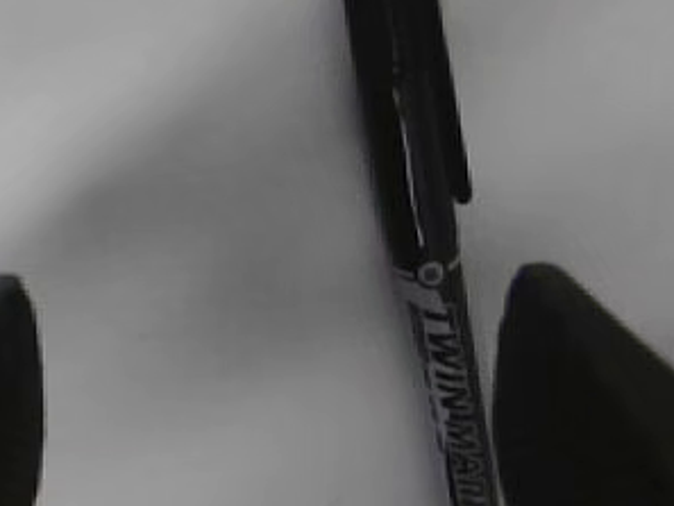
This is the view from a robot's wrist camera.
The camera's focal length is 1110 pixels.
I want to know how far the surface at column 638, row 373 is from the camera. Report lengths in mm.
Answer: 98 mm
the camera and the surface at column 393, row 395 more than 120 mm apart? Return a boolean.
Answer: True
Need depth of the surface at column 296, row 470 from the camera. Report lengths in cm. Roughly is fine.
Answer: 19 cm
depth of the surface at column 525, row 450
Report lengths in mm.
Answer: 116 mm
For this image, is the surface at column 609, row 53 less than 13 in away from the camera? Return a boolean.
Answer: True
